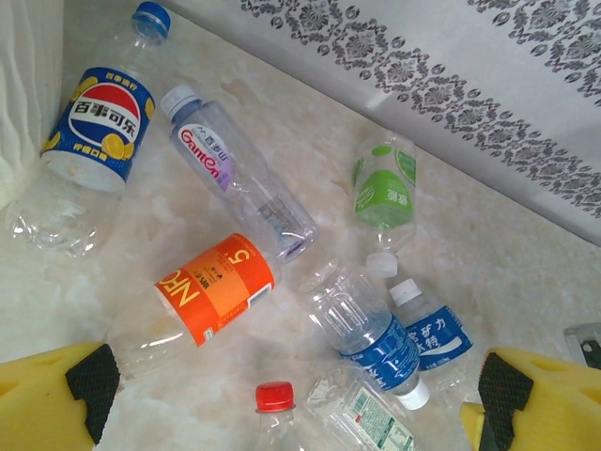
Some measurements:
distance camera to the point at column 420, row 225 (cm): 47.6
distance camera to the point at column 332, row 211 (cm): 41.5
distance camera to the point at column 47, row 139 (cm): 25.4
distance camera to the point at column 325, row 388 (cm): 33.1
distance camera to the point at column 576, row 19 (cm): 34.2
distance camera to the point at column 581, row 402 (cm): 6.4
